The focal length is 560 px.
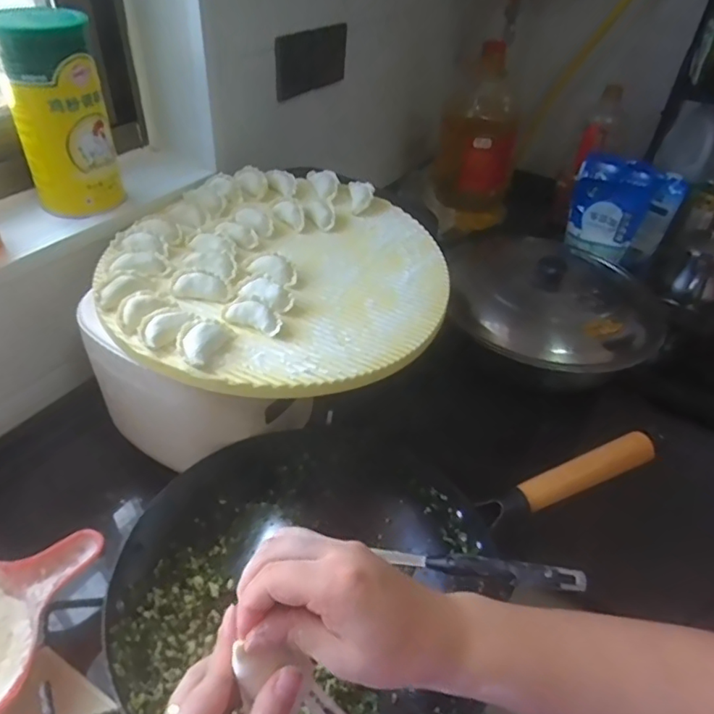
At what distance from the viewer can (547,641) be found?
292 mm

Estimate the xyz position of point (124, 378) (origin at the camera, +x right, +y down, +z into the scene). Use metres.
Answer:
(-0.238, 0.022, 0.572)

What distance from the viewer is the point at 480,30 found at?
1.190 metres

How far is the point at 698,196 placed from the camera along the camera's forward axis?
3.288 ft

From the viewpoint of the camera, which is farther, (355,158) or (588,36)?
(355,158)

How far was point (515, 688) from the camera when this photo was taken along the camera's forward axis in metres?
0.281

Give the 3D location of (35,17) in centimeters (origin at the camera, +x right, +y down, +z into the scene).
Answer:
(-32.7, -34.6, 57.0)

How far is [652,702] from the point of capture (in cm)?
29.2

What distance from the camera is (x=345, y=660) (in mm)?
273

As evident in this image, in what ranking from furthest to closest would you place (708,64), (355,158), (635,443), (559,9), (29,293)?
(355,158) → (559,9) → (708,64) → (29,293) → (635,443)

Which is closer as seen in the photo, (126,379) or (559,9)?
(126,379)

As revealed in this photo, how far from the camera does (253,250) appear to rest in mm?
674

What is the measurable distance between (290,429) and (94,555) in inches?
8.92

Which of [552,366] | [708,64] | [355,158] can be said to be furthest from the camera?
[355,158]

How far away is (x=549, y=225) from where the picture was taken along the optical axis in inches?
46.56

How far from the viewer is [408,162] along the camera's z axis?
1220 millimetres

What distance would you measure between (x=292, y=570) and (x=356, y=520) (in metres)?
0.369

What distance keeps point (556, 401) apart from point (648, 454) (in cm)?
23.9

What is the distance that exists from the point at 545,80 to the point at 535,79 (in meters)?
0.024

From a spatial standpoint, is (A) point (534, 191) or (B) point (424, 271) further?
(A) point (534, 191)

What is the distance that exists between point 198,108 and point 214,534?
0.550m

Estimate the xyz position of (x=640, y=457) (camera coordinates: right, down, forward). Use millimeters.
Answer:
(289, 102, 569)

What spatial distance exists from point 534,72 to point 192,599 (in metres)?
1.191
